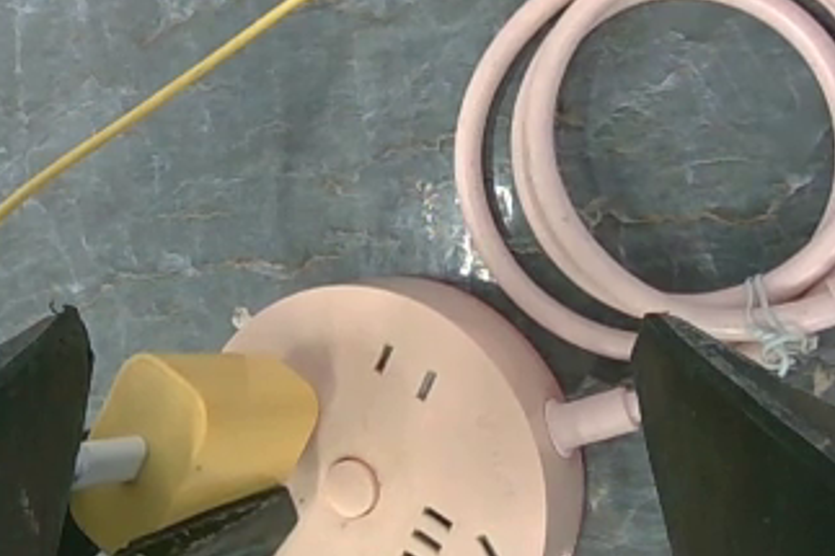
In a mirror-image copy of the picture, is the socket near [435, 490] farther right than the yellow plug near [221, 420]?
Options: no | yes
no

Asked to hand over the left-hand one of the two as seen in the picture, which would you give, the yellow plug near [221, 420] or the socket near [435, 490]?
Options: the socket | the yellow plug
the yellow plug

